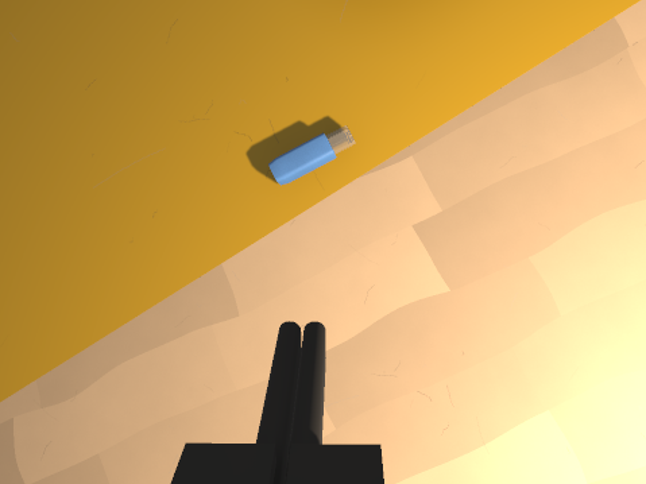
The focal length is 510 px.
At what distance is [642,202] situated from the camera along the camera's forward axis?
303 millimetres

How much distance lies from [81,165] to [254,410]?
0.208m

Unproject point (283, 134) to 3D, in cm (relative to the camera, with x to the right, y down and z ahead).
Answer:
(-2.6, -7.3, 34.5)

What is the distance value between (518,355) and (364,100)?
0.187 metres

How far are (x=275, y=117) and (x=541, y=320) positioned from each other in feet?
0.698

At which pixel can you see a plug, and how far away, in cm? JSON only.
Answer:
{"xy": [310, 155], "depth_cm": 32.5}

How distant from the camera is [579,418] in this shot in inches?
11.57

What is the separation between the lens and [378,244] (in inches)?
12.83

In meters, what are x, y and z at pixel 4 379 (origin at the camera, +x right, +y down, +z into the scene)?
(-0.212, 0.091, 0.354)

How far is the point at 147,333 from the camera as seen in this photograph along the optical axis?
342mm

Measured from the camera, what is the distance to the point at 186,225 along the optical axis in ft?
1.141

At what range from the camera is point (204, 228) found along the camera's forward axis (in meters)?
0.345

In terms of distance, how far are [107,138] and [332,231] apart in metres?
0.175

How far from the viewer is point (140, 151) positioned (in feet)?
1.183

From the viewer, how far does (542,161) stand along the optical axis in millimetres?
316
